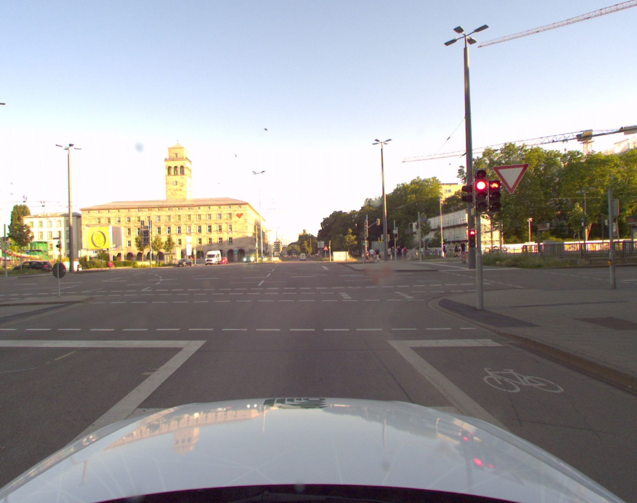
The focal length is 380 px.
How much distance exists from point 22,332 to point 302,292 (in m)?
9.10

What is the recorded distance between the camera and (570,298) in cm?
1185

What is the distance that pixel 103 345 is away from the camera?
6.23 meters

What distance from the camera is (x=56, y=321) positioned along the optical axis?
844 centimetres

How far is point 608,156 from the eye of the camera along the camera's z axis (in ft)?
230

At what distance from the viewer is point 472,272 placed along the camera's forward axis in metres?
21.9

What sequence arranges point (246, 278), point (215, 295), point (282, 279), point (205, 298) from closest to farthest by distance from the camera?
point (205, 298), point (215, 295), point (282, 279), point (246, 278)

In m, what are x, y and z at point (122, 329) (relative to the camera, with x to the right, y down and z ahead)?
(-4.15, 1.62, 7.64)

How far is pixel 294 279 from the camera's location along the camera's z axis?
20.7 metres

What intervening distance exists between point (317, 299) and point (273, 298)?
1.51m

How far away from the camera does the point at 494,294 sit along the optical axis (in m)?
13.3

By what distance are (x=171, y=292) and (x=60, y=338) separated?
878cm

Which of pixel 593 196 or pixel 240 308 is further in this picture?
pixel 593 196

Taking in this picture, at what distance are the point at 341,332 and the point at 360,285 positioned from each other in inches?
380

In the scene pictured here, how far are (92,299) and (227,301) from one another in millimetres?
5095

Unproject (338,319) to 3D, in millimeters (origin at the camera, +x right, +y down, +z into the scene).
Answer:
(429, 1586, 9016)

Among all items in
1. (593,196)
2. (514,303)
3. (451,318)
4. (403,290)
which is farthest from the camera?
(593,196)

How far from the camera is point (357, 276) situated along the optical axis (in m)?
22.2

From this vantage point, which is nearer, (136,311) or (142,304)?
(136,311)

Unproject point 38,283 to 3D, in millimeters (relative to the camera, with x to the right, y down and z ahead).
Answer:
(-18527, 2065, 23528)

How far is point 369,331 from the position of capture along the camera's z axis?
7.48m

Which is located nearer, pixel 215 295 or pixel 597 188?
pixel 215 295

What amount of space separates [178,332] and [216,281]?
13.1 meters
